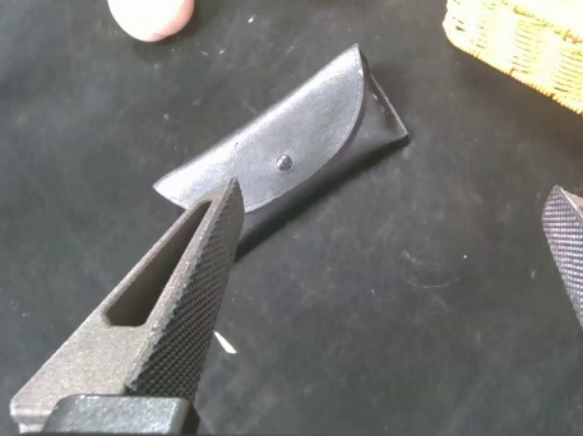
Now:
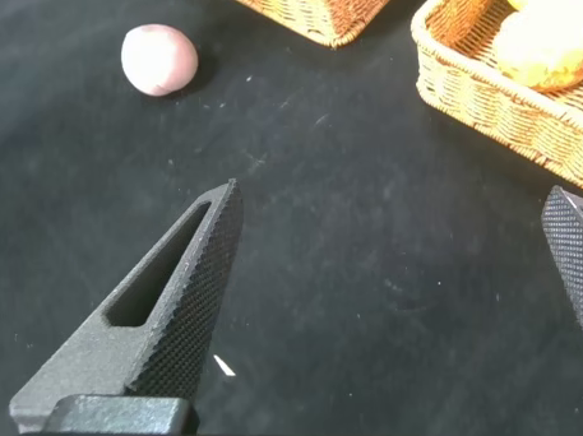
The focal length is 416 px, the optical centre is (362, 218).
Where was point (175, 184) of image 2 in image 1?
[171, 140]
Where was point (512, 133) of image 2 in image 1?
[557, 80]
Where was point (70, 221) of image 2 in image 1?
[62, 181]
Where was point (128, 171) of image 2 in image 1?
[121, 126]
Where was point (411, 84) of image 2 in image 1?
[436, 23]
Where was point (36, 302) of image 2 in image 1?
[30, 268]
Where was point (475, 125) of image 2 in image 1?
[512, 72]
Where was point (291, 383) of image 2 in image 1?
[297, 363]
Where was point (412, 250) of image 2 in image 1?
[435, 218]
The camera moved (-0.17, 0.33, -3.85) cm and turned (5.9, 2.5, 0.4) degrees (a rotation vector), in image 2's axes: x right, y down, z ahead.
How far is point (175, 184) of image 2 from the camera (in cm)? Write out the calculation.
Match in image 1: (171, 140)
Lens distortion: small
Without the rotation = (171, 140) rotated by (-5.9, -2.5, -0.4) degrees = (151, 184)
Disparity in x = 151 - 175 = -24 px
Pixels from centre = 151 - 362 = -211 px
Depth = (focal length · move right - pixels from centre · move ahead) / disparity = (416 · (-0.17) - (-211) · (-3.85)) / (-24) = (-70.72 - 812.35) / (-24) = -883.07 / (-24) = 36.8 cm
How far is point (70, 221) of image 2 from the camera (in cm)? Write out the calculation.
Match in image 1: (62, 181)
Lens distortion: small
Without the rotation = (62, 181) rotated by (-5.9, -2.5, -0.4) degrees = (35, 226)
Disparity in x = 35 - 70 = -35 px
Pixels from centre = 35 - 362 = -327 px
Depth = (focal length · move right - pixels from centre · move ahead) / disparity = (416 · (-0.17) - (-327) · (-3.85)) / (-35) = (-70.72 - 1258.95) / (-35) = -1329.67 / (-35) = 38.0 cm
